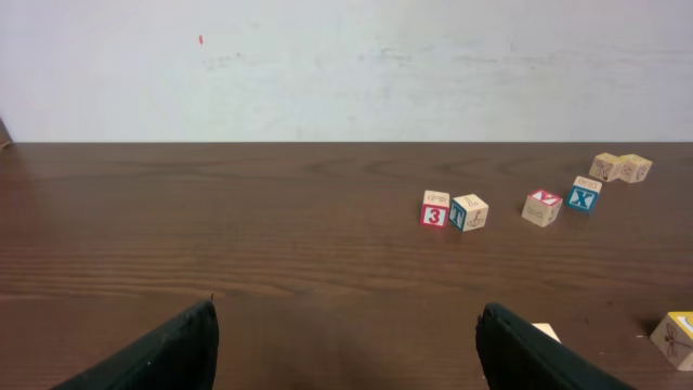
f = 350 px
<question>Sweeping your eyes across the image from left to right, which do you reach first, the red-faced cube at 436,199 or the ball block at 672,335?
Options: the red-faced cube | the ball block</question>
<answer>the red-faced cube</answer>
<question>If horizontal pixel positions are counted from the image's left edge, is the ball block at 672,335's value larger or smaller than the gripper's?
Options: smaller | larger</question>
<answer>larger</answer>
